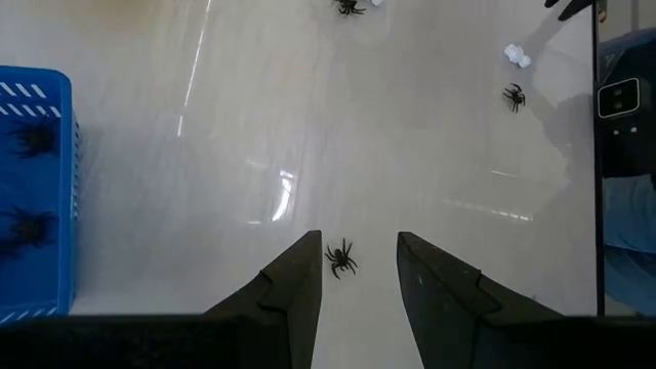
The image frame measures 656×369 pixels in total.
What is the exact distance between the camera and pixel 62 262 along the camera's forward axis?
180mm

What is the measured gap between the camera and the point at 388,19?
1.122ft

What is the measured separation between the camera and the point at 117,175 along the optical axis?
242mm

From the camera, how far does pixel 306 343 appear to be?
7.6cm

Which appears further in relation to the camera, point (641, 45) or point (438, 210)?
point (641, 45)

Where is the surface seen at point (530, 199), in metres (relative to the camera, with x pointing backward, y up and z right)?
(-0.385, -0.013, 0.233)

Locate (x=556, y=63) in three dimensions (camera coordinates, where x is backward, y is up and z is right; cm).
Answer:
(-42.8, 16.3, 29.3)

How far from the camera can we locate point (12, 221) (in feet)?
0.71

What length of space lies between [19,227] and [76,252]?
3.6 cm

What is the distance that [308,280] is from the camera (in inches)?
2.89

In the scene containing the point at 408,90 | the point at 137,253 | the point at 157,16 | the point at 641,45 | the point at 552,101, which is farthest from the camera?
the point at 641,45

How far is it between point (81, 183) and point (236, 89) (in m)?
0.13

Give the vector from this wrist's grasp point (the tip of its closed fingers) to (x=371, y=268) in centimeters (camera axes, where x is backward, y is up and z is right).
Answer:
(-19.6, -5.5, 2.7)

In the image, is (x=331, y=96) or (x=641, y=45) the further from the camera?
(x=641, y=45)

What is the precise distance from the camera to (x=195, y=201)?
0.849 feet

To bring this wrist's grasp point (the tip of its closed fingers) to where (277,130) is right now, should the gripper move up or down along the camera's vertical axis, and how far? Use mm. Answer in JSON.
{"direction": "up", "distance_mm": 69}

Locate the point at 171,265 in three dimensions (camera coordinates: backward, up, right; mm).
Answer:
(-248, -59, -120)

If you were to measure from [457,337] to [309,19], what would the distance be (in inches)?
12.24

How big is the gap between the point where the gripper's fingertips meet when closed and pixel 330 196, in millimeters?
190

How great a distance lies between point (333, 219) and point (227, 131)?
0.387ft

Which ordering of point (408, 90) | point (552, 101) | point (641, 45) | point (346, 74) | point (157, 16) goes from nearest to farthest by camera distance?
point (157, 16) < point (346, 74) < point (408, 90) < point (552, 101) < point (641, 45)

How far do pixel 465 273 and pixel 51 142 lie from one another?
0.27 meters

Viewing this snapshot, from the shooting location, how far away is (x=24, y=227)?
0.22m

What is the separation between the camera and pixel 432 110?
1.144 feet

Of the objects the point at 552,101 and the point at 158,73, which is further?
the point at 552,101

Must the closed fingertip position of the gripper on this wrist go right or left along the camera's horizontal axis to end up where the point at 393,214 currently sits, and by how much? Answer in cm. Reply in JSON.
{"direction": "right", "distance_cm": 5.0}

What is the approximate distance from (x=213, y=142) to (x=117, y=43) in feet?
0.34
